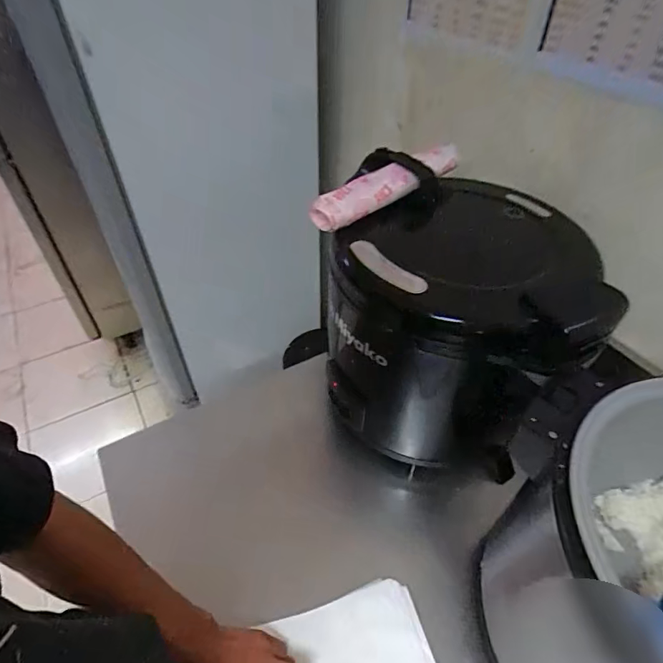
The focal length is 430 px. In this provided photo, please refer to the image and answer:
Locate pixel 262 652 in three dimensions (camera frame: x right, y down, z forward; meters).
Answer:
(-0.082, 0.382, 0.511)

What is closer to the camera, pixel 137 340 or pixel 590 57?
pixel 590 57

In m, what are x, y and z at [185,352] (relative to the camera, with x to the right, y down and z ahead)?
(-0.431, 0.062, 1.270)

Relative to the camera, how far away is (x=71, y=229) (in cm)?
130.5

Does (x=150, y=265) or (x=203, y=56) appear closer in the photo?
(x=203, y=56)

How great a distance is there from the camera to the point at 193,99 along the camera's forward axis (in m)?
0.656

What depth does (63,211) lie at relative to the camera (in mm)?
1281

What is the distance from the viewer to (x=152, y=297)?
113.2cm

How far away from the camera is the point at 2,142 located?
1.169 meters

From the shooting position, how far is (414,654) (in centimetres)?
53.3

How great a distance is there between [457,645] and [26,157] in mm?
1481

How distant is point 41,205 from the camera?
1293 millimetres

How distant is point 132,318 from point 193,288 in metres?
0.727

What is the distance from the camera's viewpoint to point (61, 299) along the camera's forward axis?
2048 millimetres

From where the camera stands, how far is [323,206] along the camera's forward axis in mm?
571

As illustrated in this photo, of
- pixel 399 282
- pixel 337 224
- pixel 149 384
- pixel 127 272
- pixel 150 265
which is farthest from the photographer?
pixel 149 384

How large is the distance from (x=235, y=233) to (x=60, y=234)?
0.912 metres

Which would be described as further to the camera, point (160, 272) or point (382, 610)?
point (160, 272)

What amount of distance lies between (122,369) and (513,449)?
66.89 inches

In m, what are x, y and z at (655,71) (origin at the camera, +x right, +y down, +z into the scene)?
(0.421, -0.337, 0.558)

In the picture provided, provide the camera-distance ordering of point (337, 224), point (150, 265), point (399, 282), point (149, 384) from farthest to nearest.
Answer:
point (149, 384) → point (150, 265) → point (337, 224) → point (399, 282)

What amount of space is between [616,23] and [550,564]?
721 mm

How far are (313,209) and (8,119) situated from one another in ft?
3.414
